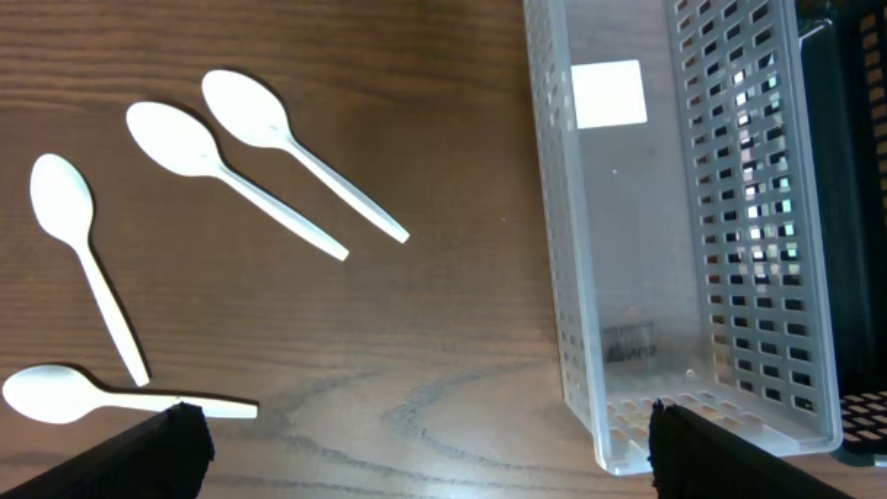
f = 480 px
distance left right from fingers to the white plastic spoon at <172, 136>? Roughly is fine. left: 7 in
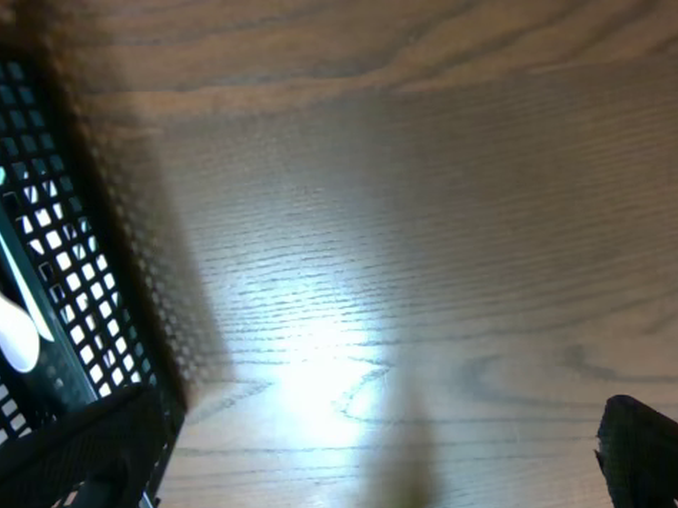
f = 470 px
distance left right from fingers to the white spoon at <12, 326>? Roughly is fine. left: 10 in
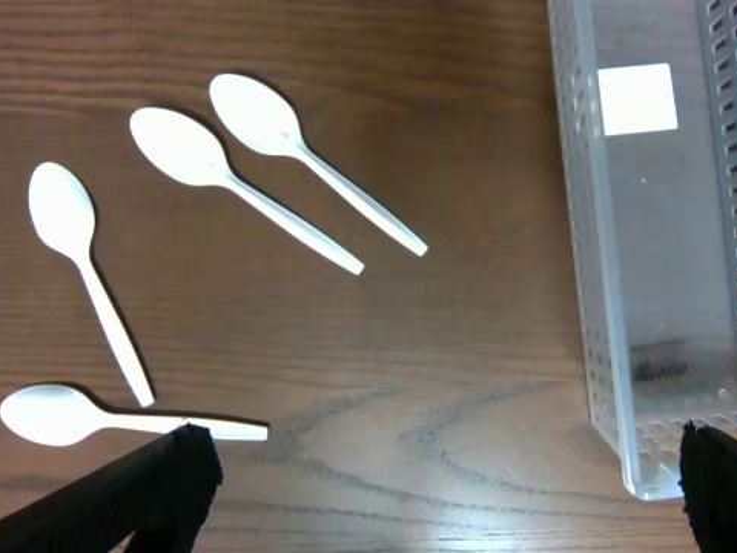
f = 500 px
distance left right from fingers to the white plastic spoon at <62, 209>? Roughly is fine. left: 10 in
